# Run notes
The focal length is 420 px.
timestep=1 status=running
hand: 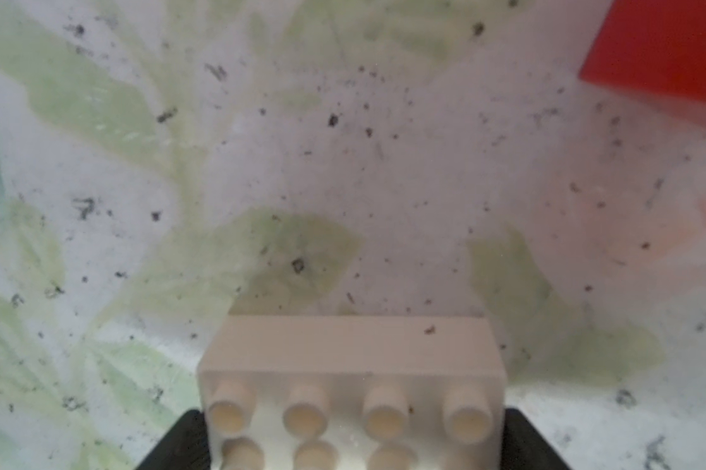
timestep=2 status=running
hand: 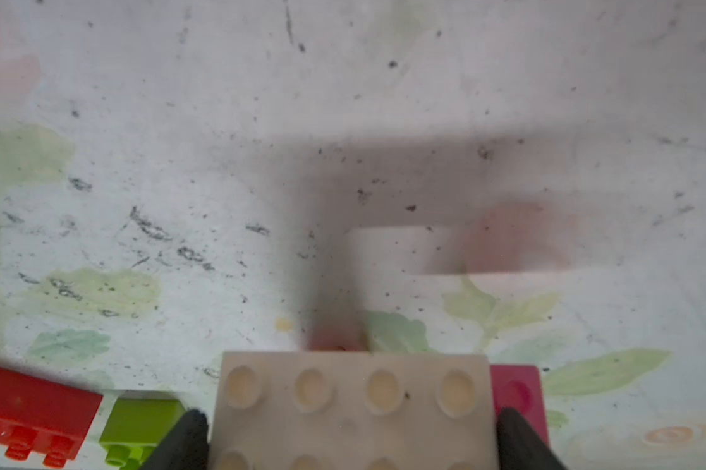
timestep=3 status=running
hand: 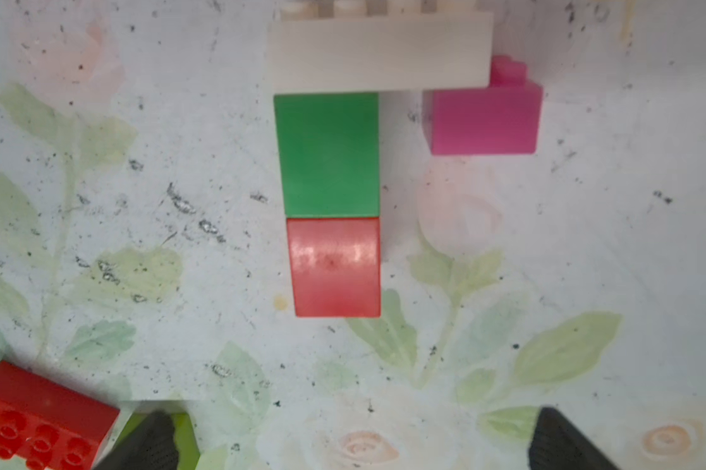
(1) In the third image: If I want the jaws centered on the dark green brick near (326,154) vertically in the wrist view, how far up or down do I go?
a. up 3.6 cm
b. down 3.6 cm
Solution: a.
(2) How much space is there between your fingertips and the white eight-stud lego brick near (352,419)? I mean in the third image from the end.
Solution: 0.9 cm
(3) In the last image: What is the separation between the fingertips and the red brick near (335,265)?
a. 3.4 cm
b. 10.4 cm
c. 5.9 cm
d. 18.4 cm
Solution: c.
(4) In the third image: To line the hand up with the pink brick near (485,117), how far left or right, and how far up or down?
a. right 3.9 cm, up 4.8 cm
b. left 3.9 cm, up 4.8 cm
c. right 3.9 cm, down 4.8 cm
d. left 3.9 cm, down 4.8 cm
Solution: a.
